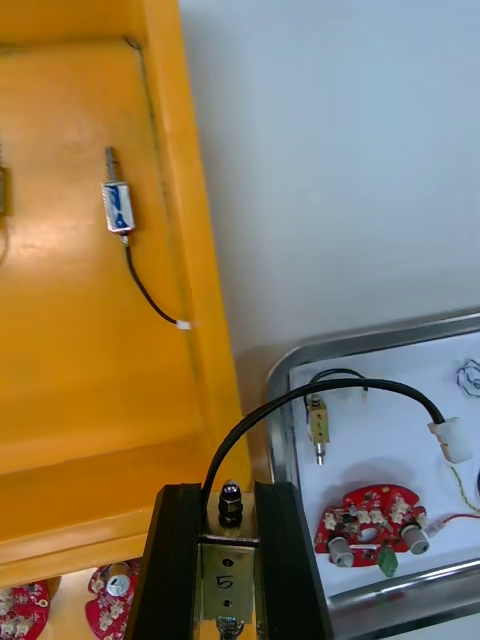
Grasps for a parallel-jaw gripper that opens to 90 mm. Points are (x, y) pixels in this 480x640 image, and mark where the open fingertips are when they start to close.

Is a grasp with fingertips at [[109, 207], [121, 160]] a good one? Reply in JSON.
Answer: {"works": false, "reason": "too_narrow"}

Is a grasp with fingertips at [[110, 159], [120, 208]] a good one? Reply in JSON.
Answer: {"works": false, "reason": "too_narrow"}

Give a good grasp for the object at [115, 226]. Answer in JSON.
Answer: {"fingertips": [[89, 204], [148, 200]]}

